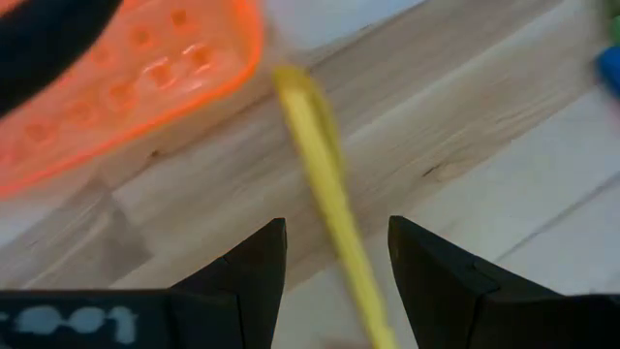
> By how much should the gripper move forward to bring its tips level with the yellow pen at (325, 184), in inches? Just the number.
1.1
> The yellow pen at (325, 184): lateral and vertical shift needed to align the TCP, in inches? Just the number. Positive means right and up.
-0.2, 0.3
